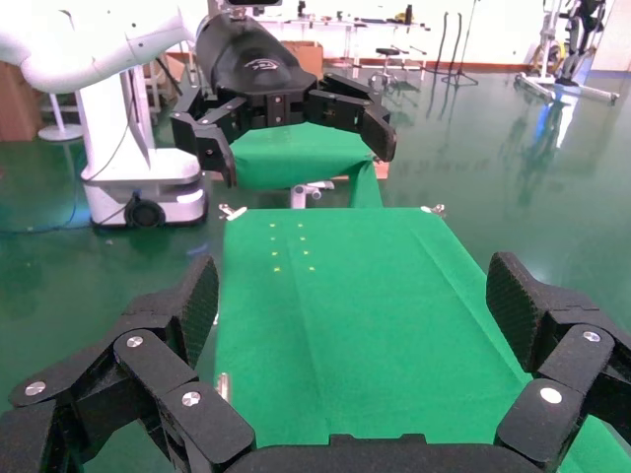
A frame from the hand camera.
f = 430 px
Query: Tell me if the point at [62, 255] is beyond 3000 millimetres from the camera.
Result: no
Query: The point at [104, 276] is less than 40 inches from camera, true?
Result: no
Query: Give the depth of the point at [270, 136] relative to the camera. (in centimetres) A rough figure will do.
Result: ~162 centimetres
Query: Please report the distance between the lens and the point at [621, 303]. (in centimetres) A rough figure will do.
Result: ~166 centimetres
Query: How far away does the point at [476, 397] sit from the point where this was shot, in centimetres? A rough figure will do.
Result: ~64 centimetres
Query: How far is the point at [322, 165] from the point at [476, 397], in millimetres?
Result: ~1016 millimetres
